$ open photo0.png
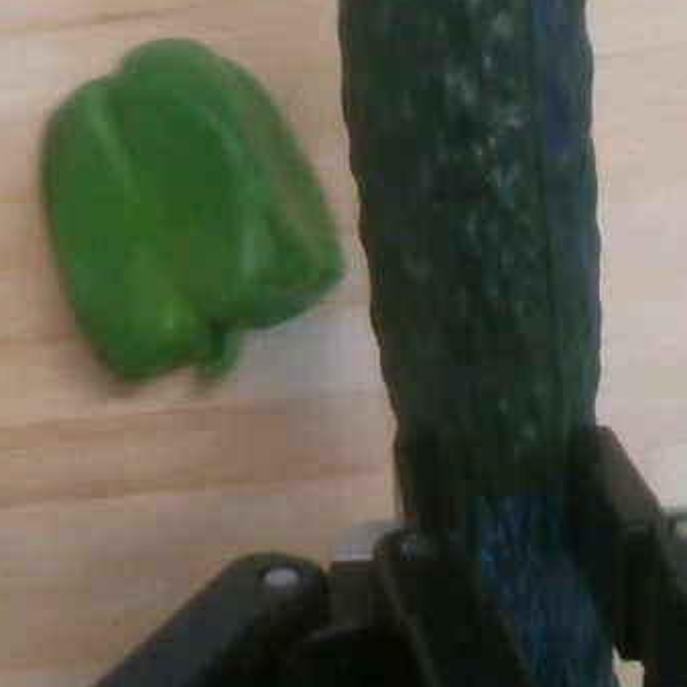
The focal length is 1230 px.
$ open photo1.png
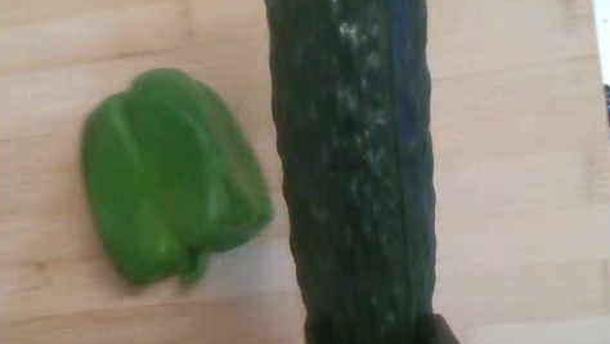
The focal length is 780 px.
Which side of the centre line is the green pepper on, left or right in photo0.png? Left
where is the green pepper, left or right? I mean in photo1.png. Left
